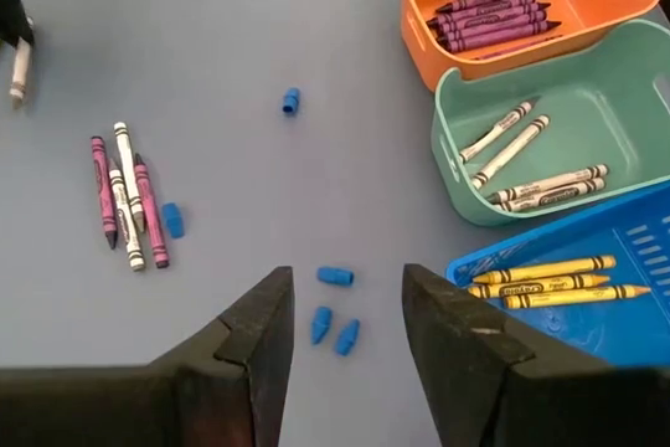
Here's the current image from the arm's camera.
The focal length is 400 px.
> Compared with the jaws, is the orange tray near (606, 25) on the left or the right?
right
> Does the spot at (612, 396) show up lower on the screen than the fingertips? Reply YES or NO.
YES
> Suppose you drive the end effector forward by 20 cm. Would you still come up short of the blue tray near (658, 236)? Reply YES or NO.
NO
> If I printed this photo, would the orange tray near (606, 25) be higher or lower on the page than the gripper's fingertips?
higher
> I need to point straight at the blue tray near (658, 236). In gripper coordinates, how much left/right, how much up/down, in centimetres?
20.7 cm right, then 4.0 cm down
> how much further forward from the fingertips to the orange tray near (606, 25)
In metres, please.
0.179 m
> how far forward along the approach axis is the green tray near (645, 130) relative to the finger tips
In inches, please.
7.0 in
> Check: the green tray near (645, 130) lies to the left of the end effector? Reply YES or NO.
NO
